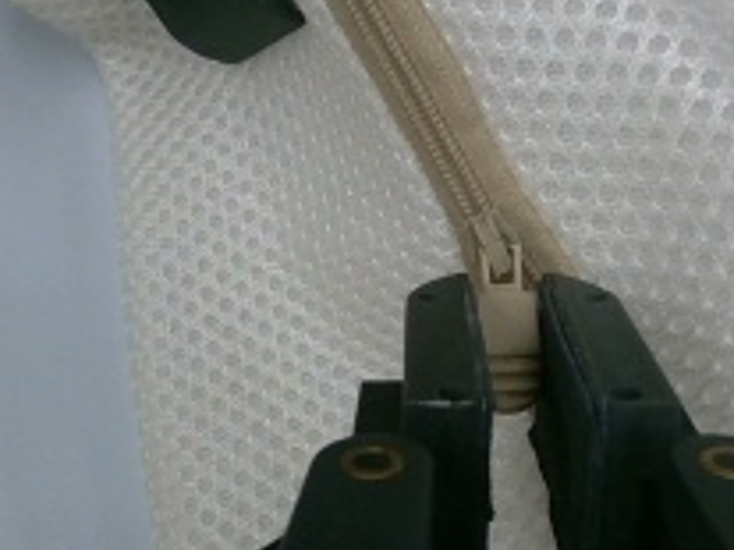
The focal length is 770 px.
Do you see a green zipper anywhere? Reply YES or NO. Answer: NO
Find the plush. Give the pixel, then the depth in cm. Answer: No plush in view
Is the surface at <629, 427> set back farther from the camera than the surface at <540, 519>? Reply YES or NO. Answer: NO
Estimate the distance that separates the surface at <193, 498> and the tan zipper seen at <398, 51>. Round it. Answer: 8 cm
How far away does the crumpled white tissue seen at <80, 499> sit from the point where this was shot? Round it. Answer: No crumpled white tissue in this image
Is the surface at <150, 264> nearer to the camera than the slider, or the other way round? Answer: The slider
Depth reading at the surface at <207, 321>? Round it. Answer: 14 cm
